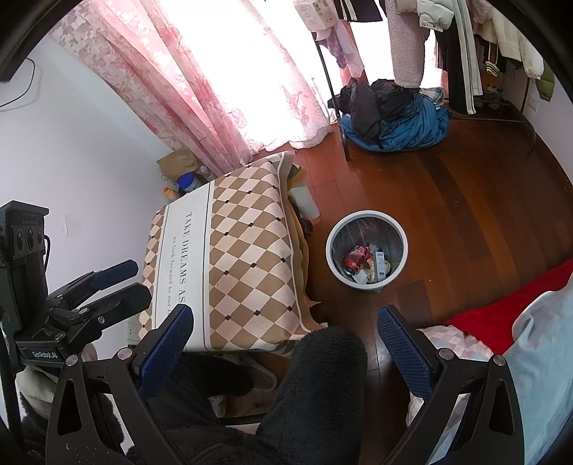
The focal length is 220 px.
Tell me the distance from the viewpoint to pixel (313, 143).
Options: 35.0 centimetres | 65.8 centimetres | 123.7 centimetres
123.7 centimetres

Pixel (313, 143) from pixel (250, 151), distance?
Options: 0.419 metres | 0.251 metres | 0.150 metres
0.419 metres

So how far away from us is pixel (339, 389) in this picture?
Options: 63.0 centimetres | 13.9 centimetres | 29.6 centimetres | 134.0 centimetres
29.6 centimetres

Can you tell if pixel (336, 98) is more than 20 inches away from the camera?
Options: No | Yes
Yes

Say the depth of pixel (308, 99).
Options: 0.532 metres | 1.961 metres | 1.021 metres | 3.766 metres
1.021 metres

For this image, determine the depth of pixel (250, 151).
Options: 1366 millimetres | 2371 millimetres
1366 millimetres

